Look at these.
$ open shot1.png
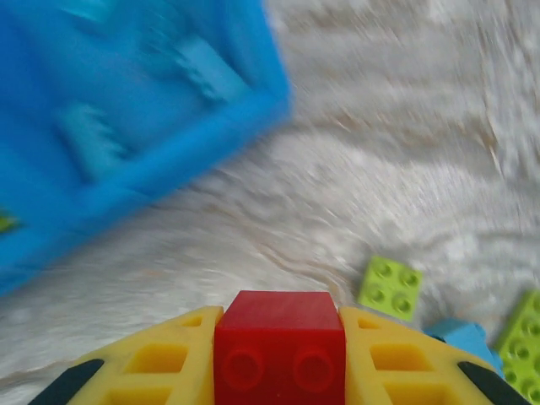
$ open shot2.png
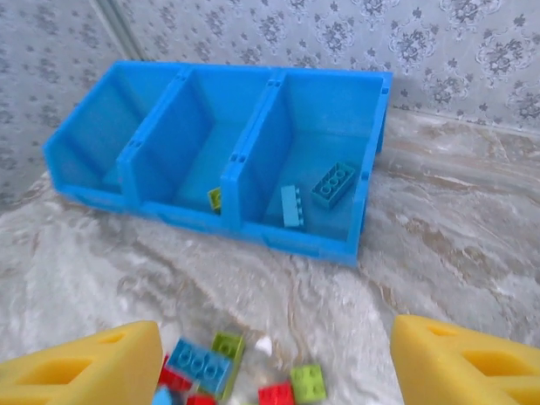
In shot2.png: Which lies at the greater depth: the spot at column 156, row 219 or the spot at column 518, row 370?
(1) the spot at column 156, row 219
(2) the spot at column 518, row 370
1

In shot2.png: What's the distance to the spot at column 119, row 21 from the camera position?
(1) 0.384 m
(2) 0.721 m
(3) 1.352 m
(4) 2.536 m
2

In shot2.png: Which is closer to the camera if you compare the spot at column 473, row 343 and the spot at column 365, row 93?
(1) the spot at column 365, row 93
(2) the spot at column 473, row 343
2

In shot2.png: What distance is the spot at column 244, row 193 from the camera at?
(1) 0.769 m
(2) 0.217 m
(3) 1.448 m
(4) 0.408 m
4

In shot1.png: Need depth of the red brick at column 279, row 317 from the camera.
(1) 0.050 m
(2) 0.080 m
2

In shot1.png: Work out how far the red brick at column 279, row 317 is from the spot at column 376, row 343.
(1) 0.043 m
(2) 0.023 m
2

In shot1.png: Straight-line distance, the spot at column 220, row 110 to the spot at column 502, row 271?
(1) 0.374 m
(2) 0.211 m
2

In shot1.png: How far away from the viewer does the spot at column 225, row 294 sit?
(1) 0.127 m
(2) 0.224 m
2

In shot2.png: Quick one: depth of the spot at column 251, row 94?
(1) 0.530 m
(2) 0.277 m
1

